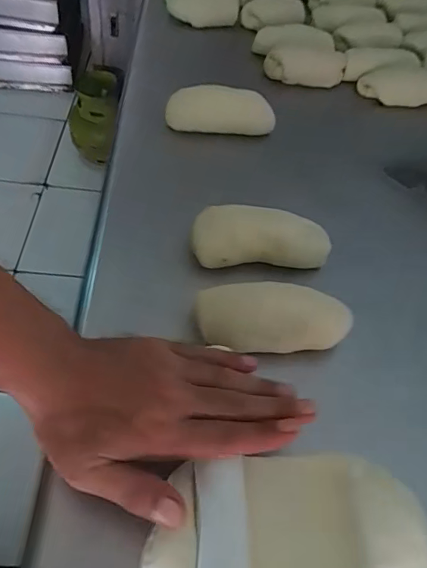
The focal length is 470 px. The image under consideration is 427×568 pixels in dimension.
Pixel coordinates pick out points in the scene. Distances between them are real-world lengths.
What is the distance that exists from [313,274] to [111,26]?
154.1 centimetres

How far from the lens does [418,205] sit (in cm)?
54.2

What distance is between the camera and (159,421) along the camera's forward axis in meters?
0.289

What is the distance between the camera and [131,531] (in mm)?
1102

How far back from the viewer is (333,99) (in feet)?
2.237

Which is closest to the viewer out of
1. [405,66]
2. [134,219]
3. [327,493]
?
[327,493]

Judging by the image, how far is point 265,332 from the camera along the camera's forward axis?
376 millimetres

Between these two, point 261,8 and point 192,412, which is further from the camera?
point 261,8

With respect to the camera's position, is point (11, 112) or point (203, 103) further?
point (11, 112)

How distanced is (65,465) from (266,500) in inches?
5.41

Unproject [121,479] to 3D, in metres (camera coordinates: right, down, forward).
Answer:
(-0.053, 0.113, 0.273)

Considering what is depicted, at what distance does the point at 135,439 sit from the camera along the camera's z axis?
281 mm

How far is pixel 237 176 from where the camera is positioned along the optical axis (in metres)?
0.658

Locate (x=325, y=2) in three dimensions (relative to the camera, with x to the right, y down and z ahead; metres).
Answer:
(0.196, -0.494, 0.820)

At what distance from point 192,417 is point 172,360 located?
4.2cm

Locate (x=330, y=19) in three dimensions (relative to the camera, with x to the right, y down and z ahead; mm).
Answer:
(200, -450, 795)

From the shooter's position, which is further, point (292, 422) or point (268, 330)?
point (268, 330)

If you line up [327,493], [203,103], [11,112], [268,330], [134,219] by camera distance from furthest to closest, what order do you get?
[11,112], [134,219], [203,103], [268,330], [327,493]

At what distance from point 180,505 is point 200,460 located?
0.104 feet

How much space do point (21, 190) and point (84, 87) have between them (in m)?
0.508

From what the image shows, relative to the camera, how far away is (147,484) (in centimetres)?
27.3

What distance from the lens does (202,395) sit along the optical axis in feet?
1.011

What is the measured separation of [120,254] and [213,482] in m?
0.620
